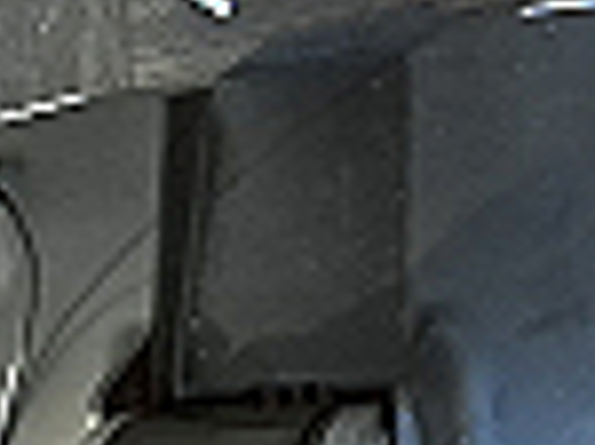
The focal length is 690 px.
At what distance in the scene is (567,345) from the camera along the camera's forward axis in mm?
373

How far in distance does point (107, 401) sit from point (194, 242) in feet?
0.45

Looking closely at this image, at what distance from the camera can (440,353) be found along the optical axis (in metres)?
0.40

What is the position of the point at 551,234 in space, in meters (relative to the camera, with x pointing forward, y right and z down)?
(0.392, 0.150, 0.007)

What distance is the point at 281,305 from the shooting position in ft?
1.62

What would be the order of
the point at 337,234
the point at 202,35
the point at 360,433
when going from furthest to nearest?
1. the point at 202,35
2. the point at 337,234
3. the point at 360,433

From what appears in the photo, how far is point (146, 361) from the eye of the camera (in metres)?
0.50

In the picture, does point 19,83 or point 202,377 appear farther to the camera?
point 19,83

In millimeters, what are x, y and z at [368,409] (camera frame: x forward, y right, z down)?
(380, 40, 104)

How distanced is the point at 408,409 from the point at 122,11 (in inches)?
27.41

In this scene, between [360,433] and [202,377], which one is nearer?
[360,433]

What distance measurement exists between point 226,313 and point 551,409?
0.24 meters

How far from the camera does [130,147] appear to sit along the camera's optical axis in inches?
21.81

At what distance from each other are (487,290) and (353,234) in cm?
11.6

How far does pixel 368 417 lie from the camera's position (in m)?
0.37

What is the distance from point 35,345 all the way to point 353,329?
24.7 cm

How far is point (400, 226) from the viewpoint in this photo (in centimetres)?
47.0

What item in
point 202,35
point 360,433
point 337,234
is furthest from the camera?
point 202,35

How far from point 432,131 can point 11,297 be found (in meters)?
0.35

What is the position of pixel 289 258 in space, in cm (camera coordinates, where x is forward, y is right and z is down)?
(50.4, -0.4, 2.6)

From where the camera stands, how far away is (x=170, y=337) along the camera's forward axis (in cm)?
51.2

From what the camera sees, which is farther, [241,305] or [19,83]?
[19,83]

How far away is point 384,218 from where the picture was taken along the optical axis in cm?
47.9
